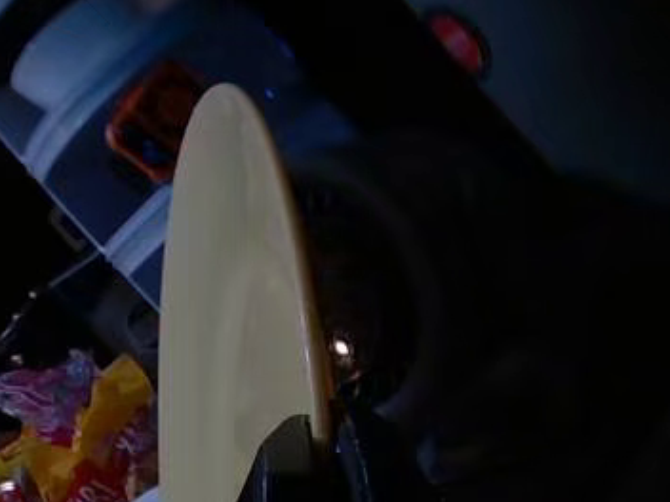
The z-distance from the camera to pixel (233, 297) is 0.20 m.
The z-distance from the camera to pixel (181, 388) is 0.23 m.
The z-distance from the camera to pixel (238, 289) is 0.20 m.
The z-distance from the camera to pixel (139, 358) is 0.78 m.
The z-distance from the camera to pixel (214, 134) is 0.20 m.
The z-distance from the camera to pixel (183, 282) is 0.23 m.
